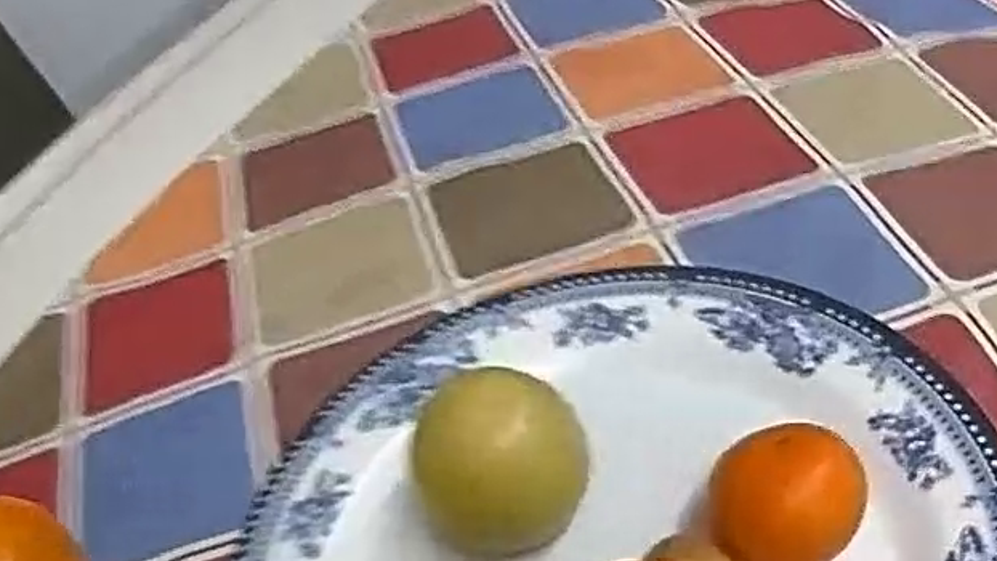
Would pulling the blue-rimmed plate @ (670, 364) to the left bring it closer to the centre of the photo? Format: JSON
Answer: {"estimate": "yes"}
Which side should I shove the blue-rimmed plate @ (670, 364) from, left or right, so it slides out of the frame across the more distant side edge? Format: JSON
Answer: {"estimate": "right"}
